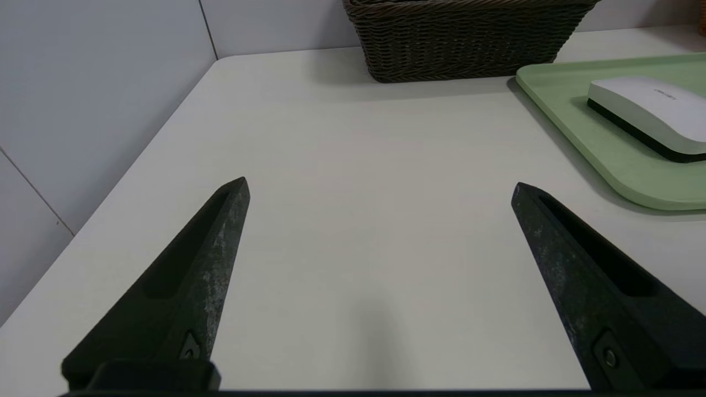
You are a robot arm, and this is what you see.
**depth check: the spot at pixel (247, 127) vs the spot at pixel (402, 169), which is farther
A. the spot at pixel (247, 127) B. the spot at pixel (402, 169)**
A.

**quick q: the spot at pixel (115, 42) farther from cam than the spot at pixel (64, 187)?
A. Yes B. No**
A.

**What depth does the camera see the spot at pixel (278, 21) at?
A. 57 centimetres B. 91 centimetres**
A.

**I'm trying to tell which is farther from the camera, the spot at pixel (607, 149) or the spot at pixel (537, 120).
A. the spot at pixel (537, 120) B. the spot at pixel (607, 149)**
A.

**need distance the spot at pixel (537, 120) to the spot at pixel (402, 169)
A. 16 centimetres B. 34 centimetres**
A.

